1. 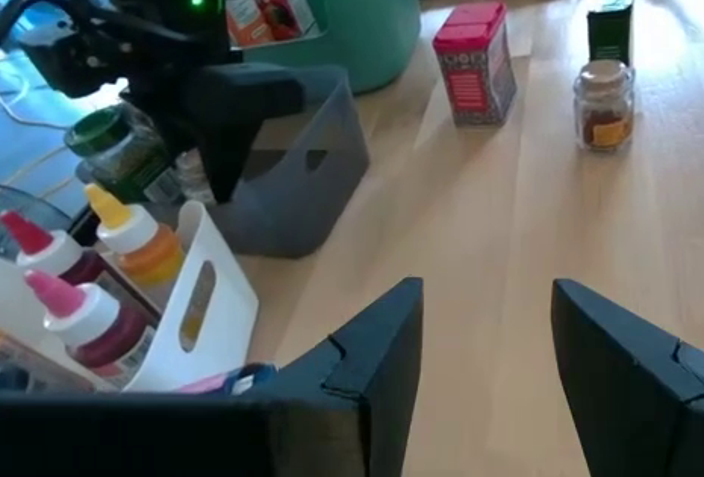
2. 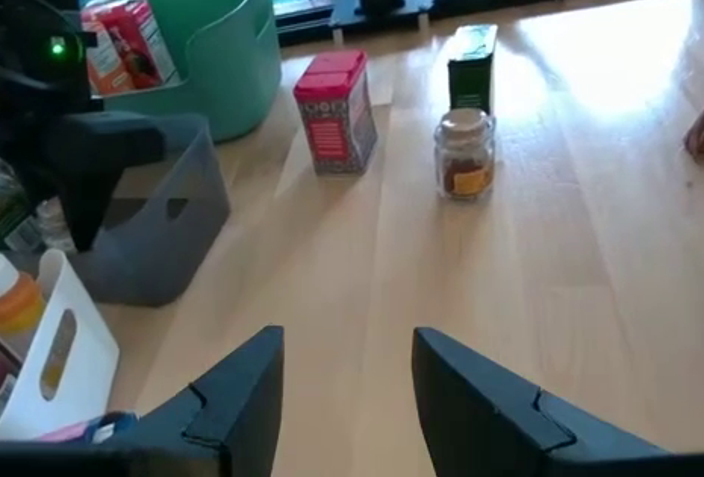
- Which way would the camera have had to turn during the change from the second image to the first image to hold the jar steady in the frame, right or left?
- right
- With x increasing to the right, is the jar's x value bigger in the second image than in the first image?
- no
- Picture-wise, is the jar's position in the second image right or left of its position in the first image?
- left
